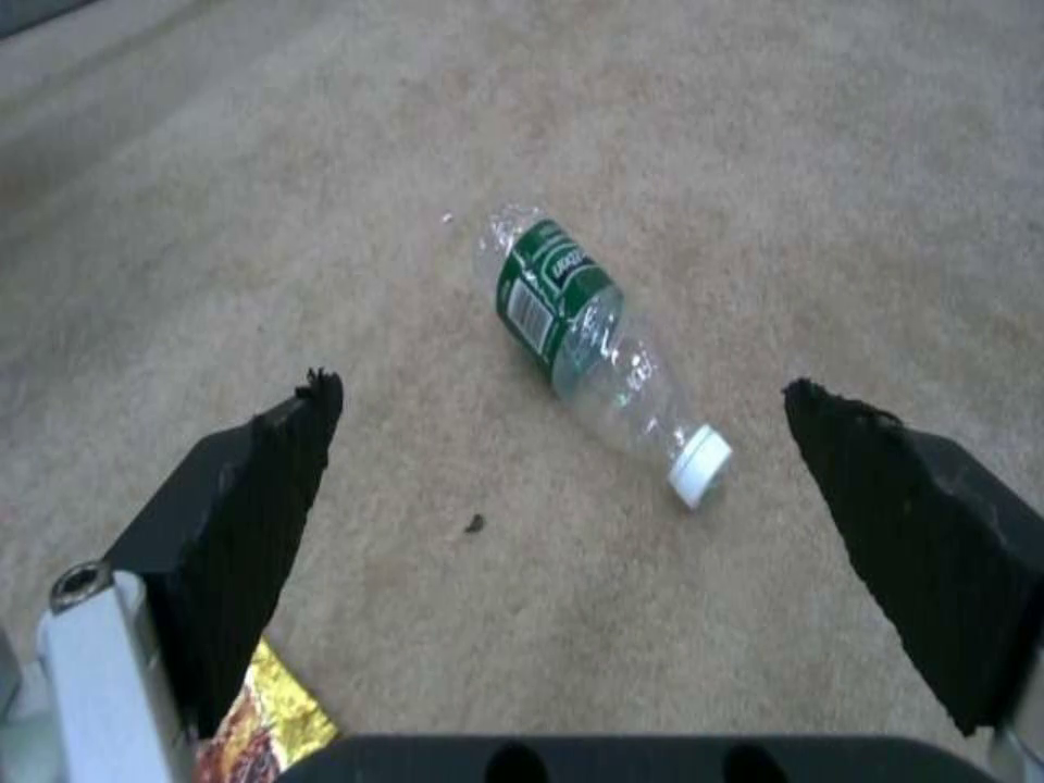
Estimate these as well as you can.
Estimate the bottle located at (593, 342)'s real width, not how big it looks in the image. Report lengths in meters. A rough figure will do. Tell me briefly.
Something like 0.05 meters.
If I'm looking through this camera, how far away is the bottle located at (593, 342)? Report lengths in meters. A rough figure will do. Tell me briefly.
0.29 meters, roughly.
